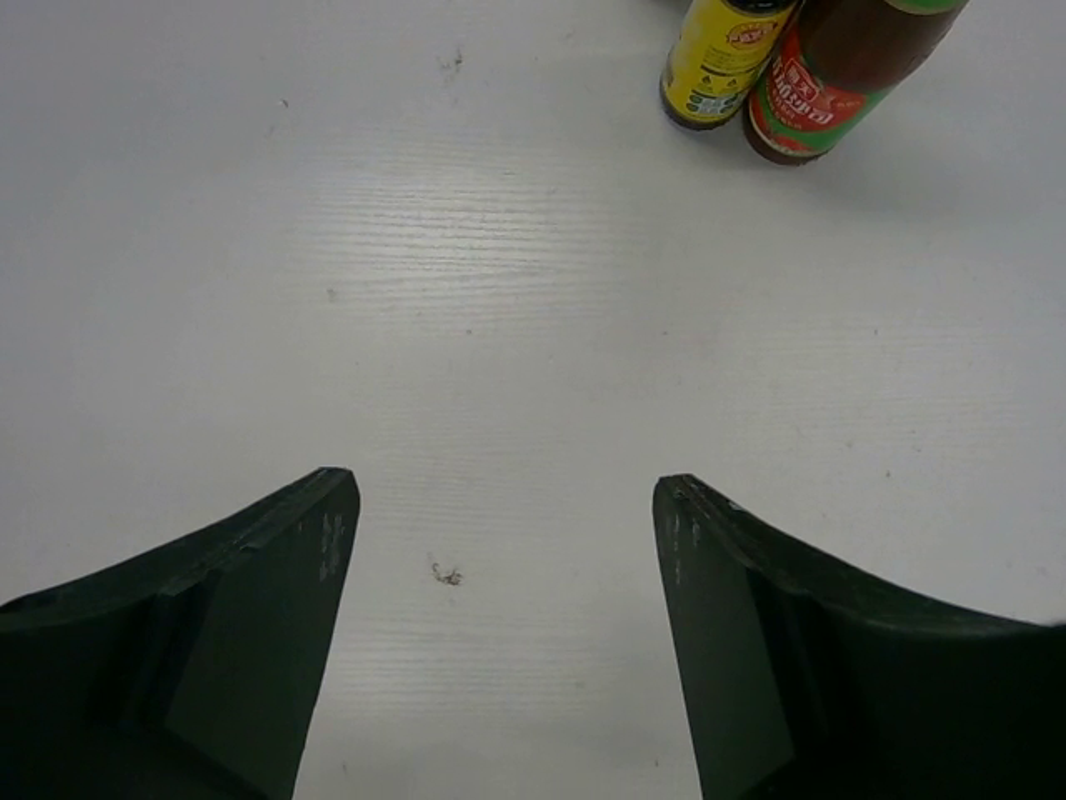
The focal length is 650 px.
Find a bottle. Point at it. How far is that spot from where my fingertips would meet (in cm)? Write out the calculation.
Where the fingertips would meet: pixel (501, 484), depth ≈ 14.9 cm
Bottle: pixel (717, 59), depth ≈ 27.4 cm
Forward = object depth - fingertip depth = 27.4 - 14.9 = 12.5 cm
Right of the fingertips ≈ 8.7 cm
Down from the fingertips ≈ -16.6 cm
Total distance = sqrt(forward^2 + right^2 + down^2) = sqrt(12.5^2 + 8.7^2 + (-16.6)^2) = 22.5 cm
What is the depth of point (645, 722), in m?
0.34
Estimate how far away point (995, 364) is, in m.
0.33
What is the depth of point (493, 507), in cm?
33.9
